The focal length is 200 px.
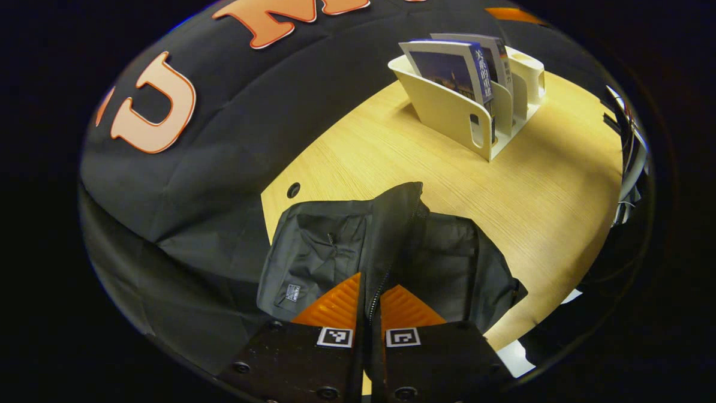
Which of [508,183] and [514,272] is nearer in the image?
[514,272]

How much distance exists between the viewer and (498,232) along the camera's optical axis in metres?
0.25

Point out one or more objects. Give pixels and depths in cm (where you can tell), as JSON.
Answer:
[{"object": "wooden table", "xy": [539, 178]}, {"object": "blue book", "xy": [451, 70], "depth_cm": 21.3}, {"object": "cream bookshelf", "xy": [454, 115], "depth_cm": 28.3}, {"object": "black schoolbag", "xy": [334, 244], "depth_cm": 33.2}]

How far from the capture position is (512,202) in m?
0.26

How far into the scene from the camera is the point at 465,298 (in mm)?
199

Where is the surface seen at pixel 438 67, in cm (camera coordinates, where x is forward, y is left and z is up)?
(23.1, -13.6, 26.2)

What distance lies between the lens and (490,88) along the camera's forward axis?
0.661ft

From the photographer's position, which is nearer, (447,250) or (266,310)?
(447,250)

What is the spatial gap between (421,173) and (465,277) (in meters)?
0.25

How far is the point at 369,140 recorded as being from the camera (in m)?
0.50

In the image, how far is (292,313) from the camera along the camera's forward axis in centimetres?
27.9

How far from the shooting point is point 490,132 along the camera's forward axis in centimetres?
23.7

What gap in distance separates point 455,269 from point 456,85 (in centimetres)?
33.4

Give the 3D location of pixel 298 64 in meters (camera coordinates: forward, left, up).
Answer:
(0.373, 0.164, 0.418)

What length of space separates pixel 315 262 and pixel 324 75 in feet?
1.82

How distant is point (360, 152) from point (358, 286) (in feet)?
1.42

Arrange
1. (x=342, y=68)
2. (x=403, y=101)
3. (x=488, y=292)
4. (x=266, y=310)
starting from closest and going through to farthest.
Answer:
(x=488, y=292) < (x=266, y=310) < (x=342, y=68) < (x=403, y=101)

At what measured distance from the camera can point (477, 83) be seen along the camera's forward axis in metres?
0.20
